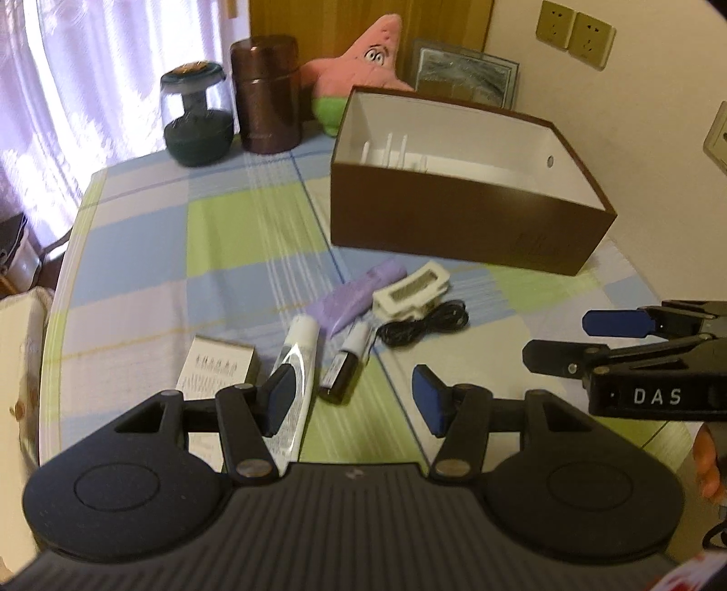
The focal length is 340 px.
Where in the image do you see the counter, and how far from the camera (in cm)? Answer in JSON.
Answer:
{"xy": [218, 227], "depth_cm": 41.2}

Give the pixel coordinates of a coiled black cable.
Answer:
[422, 323]

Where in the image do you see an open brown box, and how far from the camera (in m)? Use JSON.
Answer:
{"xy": [454, 223], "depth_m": 0.353}

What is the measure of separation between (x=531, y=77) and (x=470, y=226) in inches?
17.41

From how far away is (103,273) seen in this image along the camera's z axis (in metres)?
0.352

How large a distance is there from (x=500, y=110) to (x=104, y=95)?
144.6cm

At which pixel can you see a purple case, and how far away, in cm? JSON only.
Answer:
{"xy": [358, 296], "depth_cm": 34.2}

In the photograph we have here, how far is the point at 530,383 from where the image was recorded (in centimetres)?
30.7

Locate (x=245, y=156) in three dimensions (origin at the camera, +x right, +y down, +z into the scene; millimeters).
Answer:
(-184, -225, 520)

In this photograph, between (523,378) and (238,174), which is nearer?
(523,378)

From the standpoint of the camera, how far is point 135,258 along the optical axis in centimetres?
37.0

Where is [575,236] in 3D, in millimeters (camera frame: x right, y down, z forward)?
(266, -65, 342)

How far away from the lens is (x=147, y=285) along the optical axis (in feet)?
1.141

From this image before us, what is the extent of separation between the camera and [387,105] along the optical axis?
1.555ft

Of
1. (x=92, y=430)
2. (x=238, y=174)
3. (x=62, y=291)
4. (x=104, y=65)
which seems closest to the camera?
(x=92, y=430)

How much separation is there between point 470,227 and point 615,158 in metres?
0.342

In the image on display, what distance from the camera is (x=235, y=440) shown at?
70 mm

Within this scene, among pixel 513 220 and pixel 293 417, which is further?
pixel 513 220

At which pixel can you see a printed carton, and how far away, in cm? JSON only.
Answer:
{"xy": [218, 363], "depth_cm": 26.6}

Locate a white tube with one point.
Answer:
(296, 358)

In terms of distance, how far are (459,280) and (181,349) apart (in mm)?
314

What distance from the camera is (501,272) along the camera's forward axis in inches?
15.59

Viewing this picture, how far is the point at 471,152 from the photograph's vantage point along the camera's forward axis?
0.525 metres
